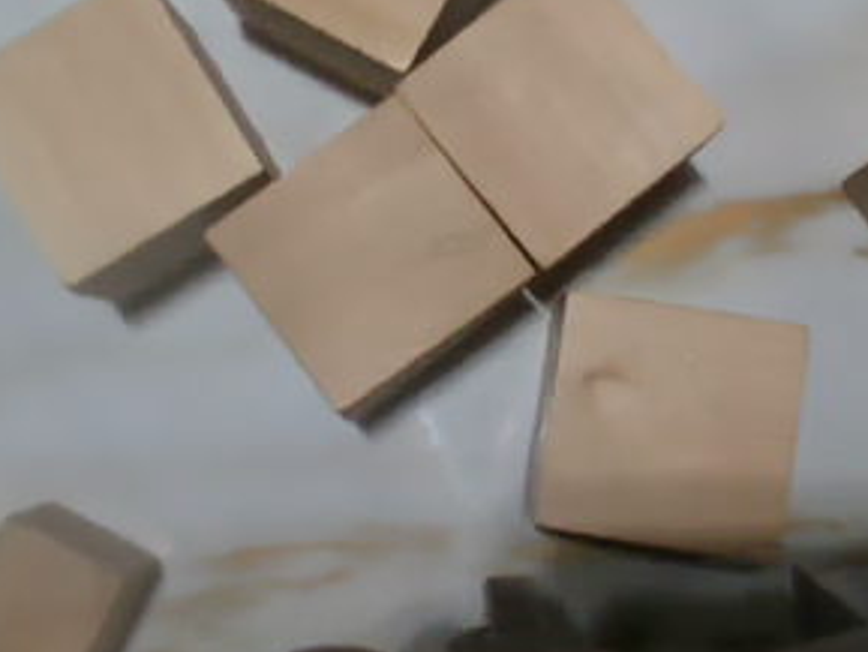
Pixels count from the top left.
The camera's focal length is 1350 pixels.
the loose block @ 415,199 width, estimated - 4.8 centimeters.
